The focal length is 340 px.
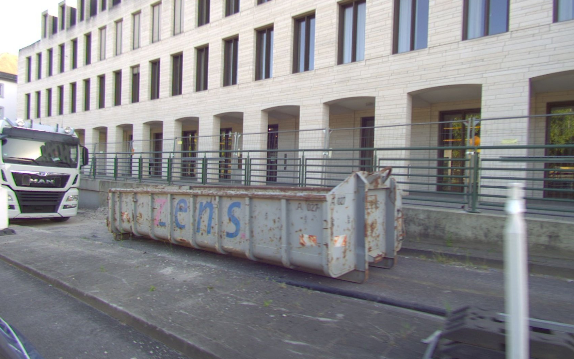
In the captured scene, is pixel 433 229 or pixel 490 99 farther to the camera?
pixel 490 99

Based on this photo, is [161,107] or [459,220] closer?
[459,220]

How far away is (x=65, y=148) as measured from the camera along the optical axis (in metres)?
12.9

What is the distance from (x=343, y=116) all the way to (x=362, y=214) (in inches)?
508

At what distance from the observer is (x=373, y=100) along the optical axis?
1426cm

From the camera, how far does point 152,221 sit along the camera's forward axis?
7087 millimetres

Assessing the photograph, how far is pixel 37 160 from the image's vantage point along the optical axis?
11.2 m

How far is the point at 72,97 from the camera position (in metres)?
29.9

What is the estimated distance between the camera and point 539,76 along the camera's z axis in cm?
990

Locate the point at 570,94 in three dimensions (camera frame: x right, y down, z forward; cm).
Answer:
(967, -280, 1151)

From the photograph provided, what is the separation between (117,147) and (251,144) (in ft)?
45.4

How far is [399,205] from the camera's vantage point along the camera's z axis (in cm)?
540

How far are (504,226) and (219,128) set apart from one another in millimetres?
15717

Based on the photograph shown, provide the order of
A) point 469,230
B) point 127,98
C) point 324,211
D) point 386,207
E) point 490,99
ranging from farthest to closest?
point 127,98 → point 490,99 → point 469,230 → point 386,207 → point 324,211

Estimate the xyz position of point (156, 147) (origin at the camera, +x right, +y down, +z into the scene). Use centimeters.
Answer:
(-1060, -251, 2765)

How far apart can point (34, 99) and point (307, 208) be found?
3960 cm

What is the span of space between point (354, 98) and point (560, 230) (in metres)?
9.36

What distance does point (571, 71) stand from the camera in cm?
960

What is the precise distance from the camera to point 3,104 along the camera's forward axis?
44.2 meters

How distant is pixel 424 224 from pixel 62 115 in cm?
3341

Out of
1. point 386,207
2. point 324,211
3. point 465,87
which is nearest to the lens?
point 324,211

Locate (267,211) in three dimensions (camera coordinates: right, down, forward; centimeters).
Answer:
(-28, 45, 494)

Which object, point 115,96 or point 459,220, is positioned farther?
point 115,96
